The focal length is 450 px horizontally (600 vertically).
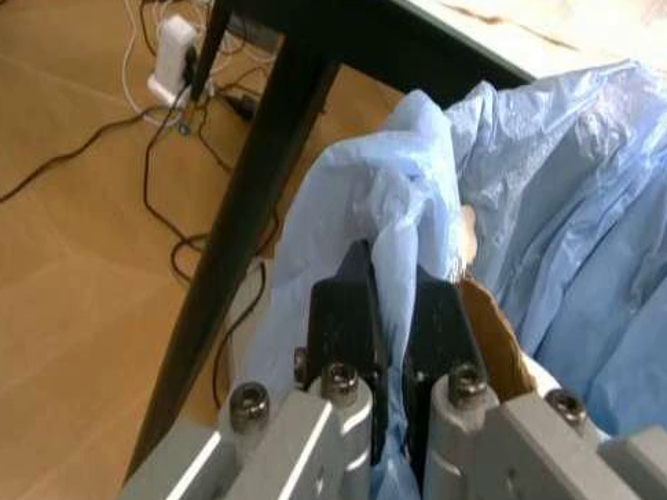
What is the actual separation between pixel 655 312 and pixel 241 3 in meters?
0.237

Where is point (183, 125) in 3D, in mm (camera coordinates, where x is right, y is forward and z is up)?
(-405, 1220, 253)

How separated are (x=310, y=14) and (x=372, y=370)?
202 mm

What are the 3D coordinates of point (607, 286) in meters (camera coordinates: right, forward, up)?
(0.125, 0.199, -0.012)

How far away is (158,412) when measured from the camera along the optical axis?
0.545 metres

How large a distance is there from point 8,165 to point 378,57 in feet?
3.204

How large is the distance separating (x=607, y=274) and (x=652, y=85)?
0.063 metres

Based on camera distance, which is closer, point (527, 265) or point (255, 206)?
point (527, 265)

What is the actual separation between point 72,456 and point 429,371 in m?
0.835

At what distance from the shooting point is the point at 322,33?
0.262 meters

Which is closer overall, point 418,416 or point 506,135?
point 418,416

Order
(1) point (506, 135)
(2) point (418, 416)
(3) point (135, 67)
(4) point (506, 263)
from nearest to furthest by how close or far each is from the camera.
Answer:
(2) point (418, 416), (1) point (506, 135), (4) point (506, 263), (3) point (135, 67)

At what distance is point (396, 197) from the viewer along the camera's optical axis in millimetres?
116

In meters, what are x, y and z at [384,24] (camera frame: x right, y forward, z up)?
(0.029, 0.254, 0.096)

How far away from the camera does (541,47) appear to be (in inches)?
11.80

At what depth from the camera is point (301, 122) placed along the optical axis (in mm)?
358

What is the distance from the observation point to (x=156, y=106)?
47.51 inches

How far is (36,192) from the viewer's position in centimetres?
93.9

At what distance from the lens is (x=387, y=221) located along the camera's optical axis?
4.59 inches

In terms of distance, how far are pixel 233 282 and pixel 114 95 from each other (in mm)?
913

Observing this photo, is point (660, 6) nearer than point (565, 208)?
No

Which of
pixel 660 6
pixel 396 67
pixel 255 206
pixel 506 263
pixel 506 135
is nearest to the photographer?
pixel 506 135

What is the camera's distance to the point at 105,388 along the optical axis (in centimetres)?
81.8
